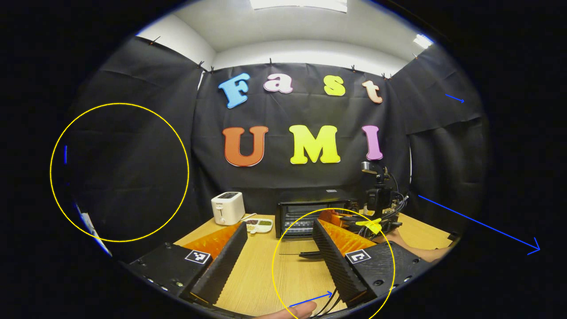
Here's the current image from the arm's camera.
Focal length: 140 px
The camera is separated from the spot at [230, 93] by 0.862 m.
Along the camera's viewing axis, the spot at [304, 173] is 0.869 m out.
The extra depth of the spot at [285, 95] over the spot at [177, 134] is 0.192 m.
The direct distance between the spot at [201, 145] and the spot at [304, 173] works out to 0.716 m.
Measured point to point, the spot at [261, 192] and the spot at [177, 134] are 0.688 m apart.
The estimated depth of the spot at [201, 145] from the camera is 0.836 m.
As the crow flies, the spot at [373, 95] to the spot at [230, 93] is 1.190 m.
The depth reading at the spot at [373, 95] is 0.919 m.
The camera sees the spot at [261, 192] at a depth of 0.860 m.
